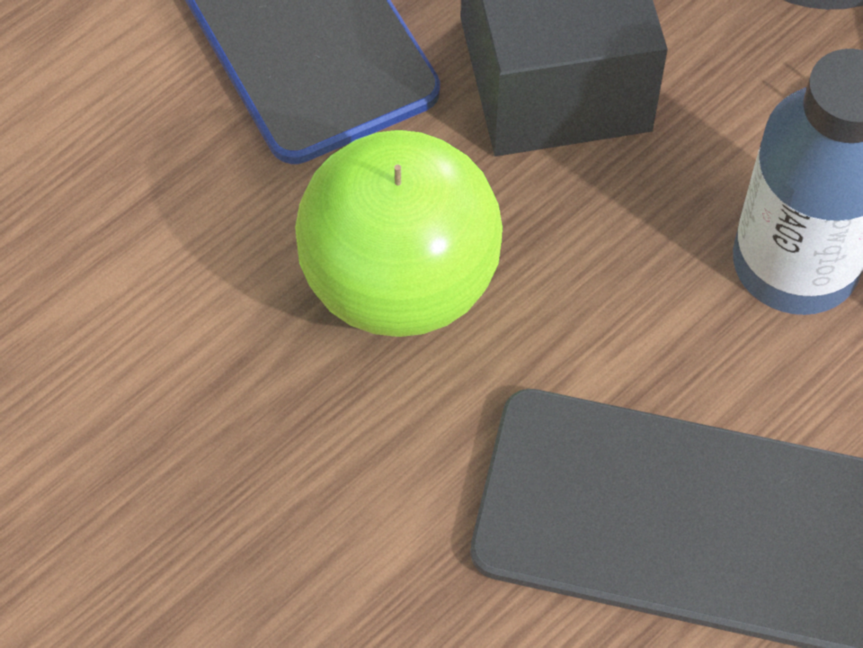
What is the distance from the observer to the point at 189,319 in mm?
766

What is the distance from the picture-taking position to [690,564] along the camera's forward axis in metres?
0.71

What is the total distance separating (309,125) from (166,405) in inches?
5.11

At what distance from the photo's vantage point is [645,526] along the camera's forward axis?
71.8 centimetres

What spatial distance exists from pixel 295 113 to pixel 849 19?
234 millimetres

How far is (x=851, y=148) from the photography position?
685mm

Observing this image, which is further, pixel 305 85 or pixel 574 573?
pixel 305 85

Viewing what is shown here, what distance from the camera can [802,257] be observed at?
732 millimetres

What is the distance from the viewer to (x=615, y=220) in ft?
2.58

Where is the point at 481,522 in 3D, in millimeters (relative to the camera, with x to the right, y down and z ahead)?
(18, 71, 718)

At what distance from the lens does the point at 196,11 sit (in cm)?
82.6

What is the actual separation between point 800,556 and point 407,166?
196 mm

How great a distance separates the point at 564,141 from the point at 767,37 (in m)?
0.10

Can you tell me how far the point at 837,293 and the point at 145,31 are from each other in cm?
30.1

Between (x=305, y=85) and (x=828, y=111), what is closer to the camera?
(x=828, y=111)

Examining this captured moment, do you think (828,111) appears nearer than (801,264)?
Yes

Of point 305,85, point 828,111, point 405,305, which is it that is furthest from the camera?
point 305,85

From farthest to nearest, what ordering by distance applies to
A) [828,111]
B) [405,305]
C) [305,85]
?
[305,85], [405,305], [828,111]

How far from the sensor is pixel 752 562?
28.00 inches

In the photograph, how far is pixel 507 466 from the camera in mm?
728

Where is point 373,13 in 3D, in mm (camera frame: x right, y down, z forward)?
(-24, -127, 824)

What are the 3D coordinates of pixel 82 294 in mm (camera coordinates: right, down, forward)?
(-134, -11, 771)

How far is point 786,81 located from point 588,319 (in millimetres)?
139
